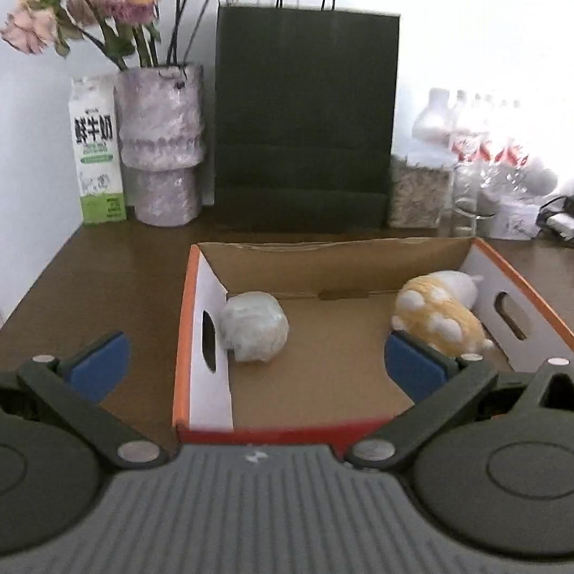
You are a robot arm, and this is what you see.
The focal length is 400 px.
Query: If a gripper is opened to exactly fit the dark paper bag at pixel (303,116) and then used on the pale greenish ball, would the opening be too narrow or too wide?
Result: too wide
Query: Pushing the milk carton at pixel (97,150) leftward: does that bring it nearer the image centre?
Result: no
Query: Would it be a mistake to say the dark paper bag at pixel (303,116) is bigger than the pale greenish ball?
Result: no
Query: If you had to point to where the milk carton at pixel (97,150) is, would you point right or left of centre?
Result: left
